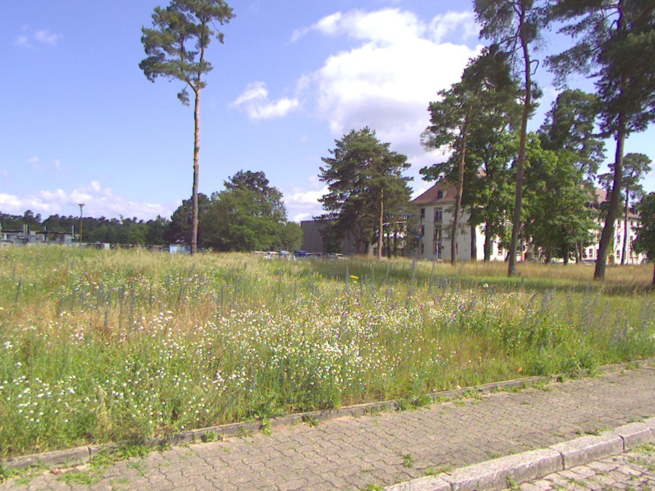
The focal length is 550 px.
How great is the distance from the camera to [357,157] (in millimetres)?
58083

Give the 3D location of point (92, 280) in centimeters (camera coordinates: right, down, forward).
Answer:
(-583, 83, 1292)

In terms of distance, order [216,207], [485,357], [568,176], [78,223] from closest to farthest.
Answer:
[485,357] → [78,223] → [568,176] → [216,207]

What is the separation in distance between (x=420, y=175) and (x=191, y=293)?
175 feet

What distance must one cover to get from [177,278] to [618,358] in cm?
965

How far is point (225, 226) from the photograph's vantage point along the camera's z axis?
2934 inches

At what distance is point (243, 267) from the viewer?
13175 mm

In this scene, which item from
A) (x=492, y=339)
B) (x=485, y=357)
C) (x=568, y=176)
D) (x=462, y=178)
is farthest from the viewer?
(x=568, y=176)

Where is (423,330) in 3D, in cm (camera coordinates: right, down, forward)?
(115, 101, 693)

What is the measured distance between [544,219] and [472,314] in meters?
64.4

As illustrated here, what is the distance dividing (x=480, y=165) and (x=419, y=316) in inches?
2651

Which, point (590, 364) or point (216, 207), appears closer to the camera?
point (590, 364)

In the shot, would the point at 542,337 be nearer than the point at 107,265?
Yes

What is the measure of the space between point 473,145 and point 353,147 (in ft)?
46.1

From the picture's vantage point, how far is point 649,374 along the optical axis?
279 inches

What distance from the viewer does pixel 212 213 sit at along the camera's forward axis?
3034 inches

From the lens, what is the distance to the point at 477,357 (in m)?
6.70

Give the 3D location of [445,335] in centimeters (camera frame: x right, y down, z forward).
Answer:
(139, 105, 680)

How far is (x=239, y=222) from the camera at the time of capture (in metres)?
73.1

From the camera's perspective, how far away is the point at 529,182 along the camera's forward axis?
61.2 metres

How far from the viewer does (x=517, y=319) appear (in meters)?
7.63

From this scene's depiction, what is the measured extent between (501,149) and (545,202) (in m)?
13.3

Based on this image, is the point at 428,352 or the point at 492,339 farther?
the point at 492,339
